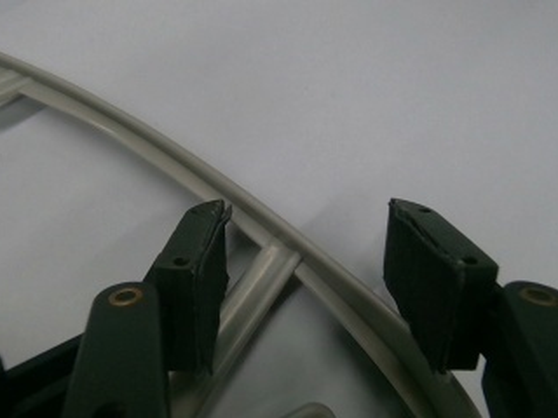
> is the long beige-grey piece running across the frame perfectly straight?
No, it curves as it runs from upper left to lower right.
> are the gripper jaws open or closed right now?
The jaws are open, with a clear gap between them.
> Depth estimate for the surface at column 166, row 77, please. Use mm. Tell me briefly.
Approximately 135 millimeters.
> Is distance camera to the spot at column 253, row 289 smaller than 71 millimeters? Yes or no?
No
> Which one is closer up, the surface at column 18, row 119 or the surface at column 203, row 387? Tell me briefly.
Looks like the surface at column 203, row 387.
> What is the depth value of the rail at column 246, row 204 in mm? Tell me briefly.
I'd estimate 96 millimeters.
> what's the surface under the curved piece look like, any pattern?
plain, pale grey-white, no pattern
